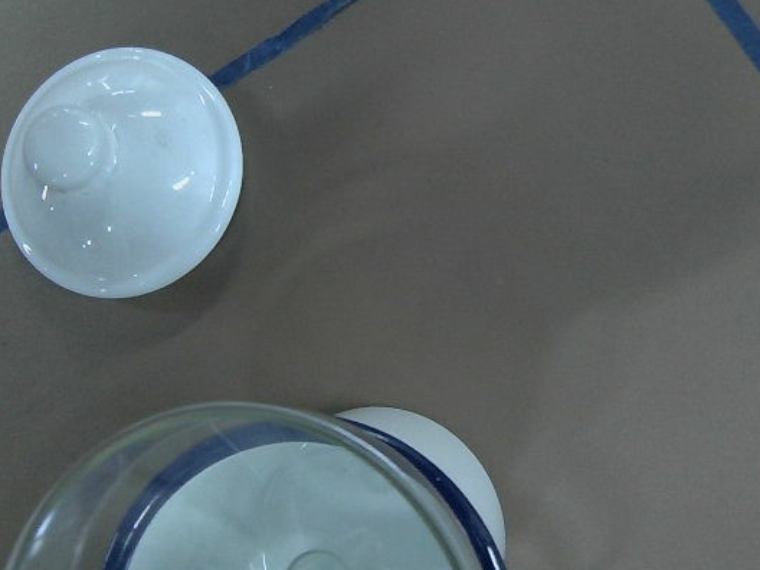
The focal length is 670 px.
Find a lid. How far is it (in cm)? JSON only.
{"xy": [121, 169], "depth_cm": 26.2}
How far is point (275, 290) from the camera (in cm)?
27.9
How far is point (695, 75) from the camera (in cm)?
26.7
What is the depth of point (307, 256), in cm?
27.9
